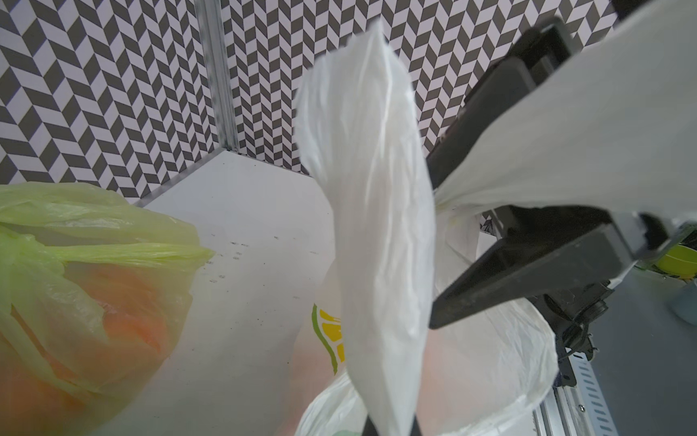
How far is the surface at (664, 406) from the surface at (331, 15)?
About 85.1 cm.
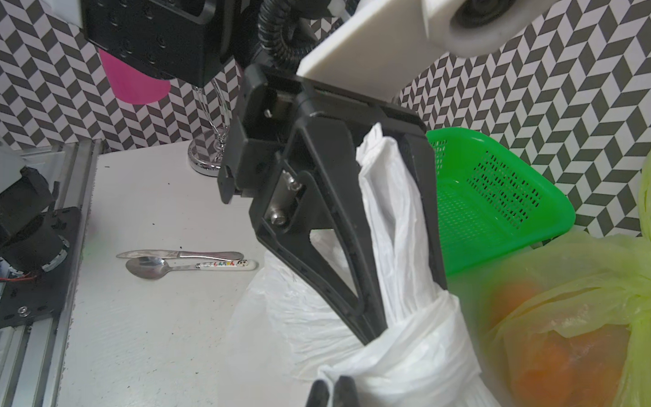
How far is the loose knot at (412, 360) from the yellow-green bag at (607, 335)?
About 31.8 cm.
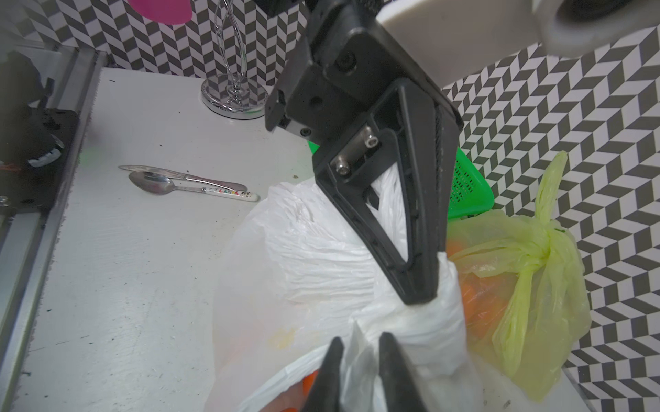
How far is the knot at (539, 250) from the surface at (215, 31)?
About 74.6 cm.
